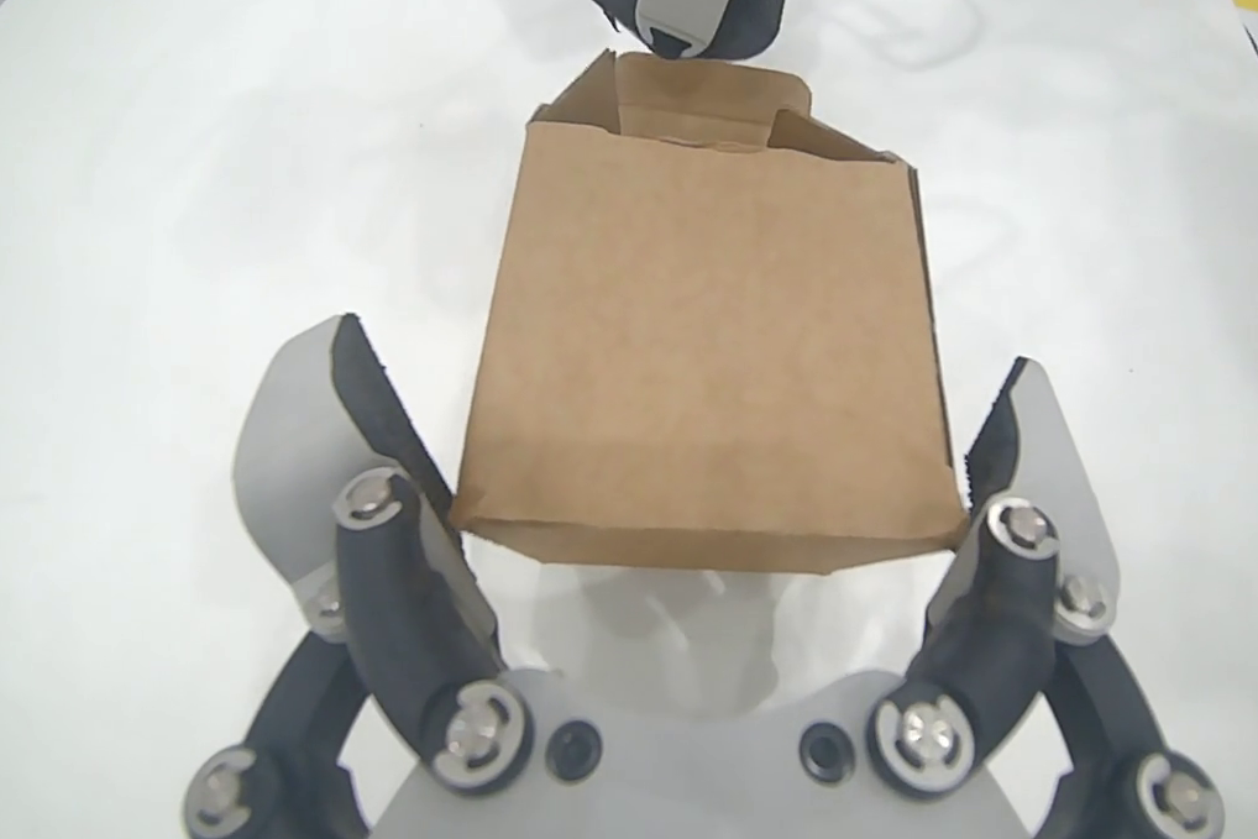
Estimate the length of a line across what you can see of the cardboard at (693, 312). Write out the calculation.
Real span ~ 7.9 cm
Edges: (492, 302), (931, 326)
Span in pixels = sqrt((931 - 492)**2 + (326 - 302)**2) = 440 px
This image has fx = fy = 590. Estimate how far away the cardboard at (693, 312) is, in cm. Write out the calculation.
Depth = focal length * real span / span in pixels = 590 * 7.9 / 440 = 10.6 cm
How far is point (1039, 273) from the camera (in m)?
0.218
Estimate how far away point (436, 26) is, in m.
0.237
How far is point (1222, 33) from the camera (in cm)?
30.1
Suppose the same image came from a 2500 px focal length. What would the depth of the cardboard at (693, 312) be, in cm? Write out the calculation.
Depth = focal length * real span / span in pixels = 2500 * 7.9 / 440 = 44.9 cm
